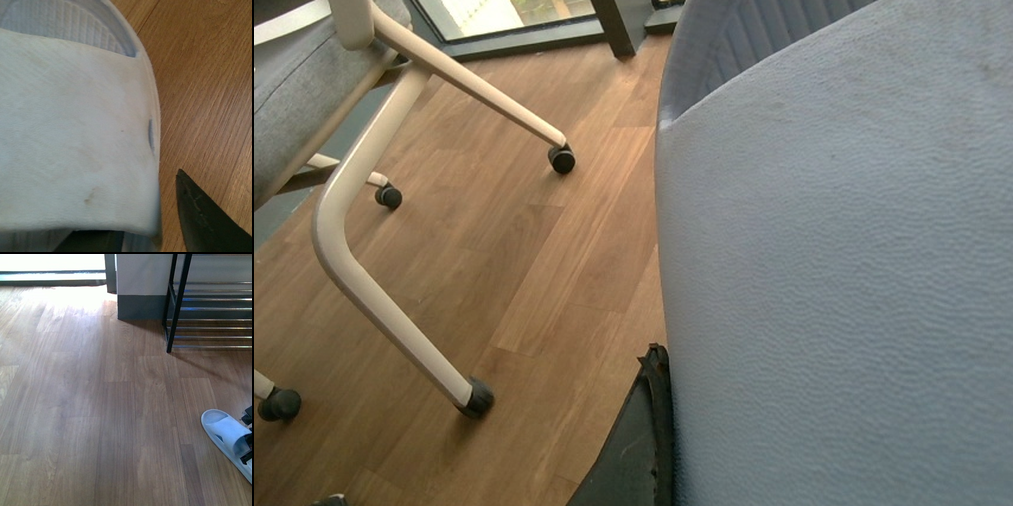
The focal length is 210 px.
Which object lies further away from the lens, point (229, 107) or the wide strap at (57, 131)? point (229, 107)
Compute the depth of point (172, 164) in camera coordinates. 0.133 m
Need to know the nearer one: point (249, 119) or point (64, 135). point (64, 135)
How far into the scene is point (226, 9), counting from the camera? 0.168 m
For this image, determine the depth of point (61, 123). 0.071 m
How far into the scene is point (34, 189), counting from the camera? 0.063 m
